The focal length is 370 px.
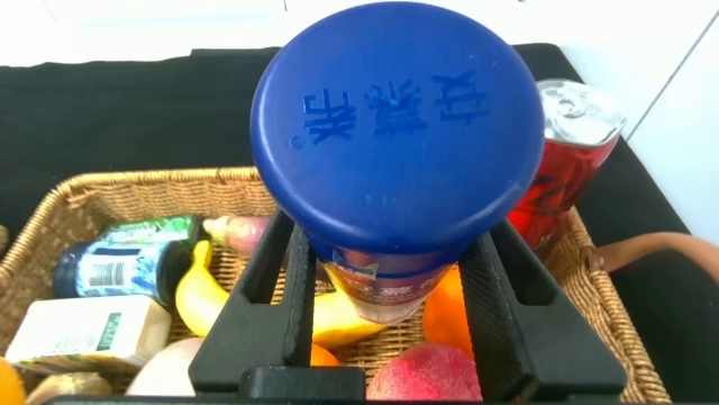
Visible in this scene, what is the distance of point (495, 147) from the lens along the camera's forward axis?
0.209ft

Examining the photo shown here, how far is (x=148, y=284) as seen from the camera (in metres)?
0.259

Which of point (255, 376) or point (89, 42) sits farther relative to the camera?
point (89, 42)

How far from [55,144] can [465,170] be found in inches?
20.63

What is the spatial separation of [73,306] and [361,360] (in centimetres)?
20.3

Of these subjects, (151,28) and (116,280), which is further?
(151,28)

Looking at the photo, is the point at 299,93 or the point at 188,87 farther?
the point at 188,87

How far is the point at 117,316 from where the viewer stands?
245 millimetres

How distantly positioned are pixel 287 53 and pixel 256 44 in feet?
1.934

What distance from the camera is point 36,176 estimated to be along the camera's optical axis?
0.393 m

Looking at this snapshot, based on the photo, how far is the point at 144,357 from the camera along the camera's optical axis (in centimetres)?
24.1

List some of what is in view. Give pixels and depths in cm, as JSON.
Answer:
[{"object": "bottle", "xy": [394, 113], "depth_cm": 6.6}, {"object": "red can", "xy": [566, 158], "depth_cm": 19.3}]

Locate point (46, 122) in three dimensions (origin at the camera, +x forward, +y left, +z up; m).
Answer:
(0.451, 0.388, 0.105)

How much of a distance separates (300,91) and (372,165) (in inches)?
0.81

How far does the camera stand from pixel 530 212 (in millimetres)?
231

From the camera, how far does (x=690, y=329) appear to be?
10.63 inches

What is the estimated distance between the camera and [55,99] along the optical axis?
480 mm

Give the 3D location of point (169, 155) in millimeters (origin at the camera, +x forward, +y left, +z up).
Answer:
(407, 211, 56)
